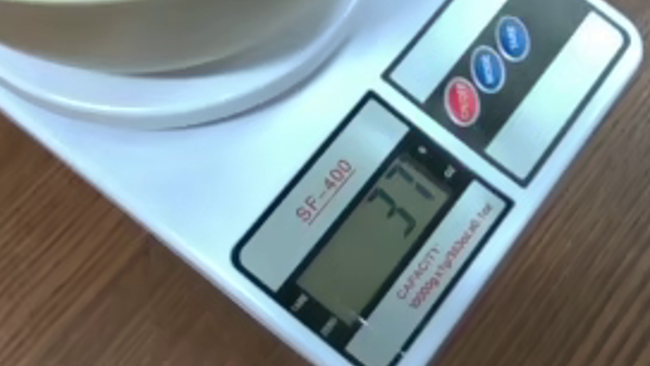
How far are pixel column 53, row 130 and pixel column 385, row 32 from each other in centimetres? about 10.5 centimetres
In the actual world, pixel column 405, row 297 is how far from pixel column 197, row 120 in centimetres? about 7.8 centimetres
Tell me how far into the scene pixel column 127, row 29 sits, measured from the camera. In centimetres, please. about 16.8 centimetres
